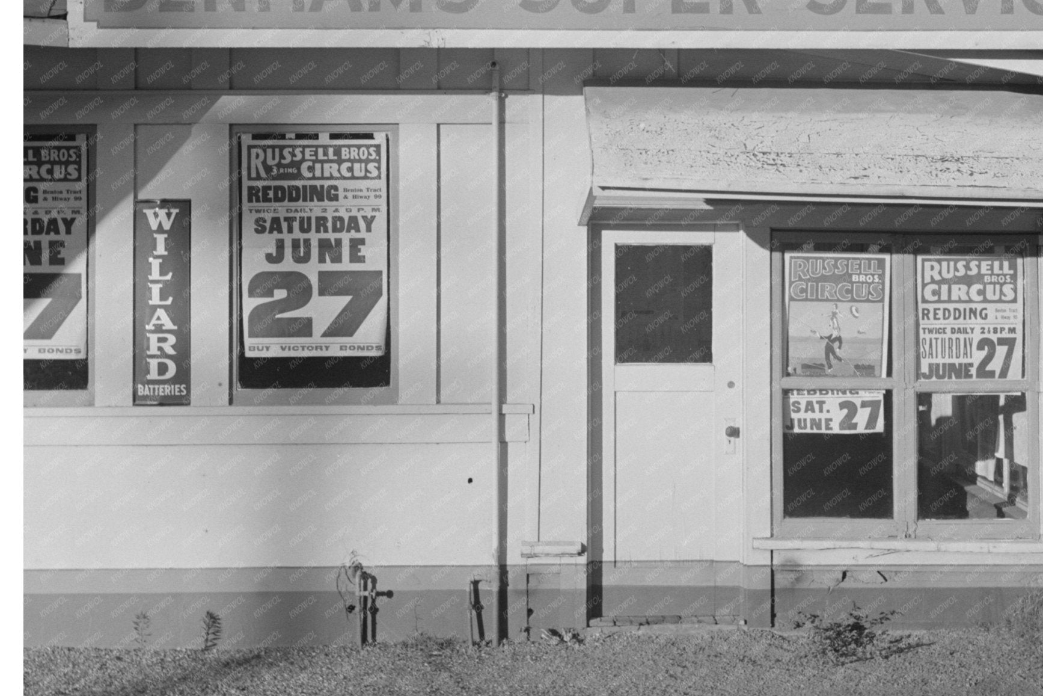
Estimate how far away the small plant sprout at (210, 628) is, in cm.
677.7
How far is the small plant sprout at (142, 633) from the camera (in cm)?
677.0
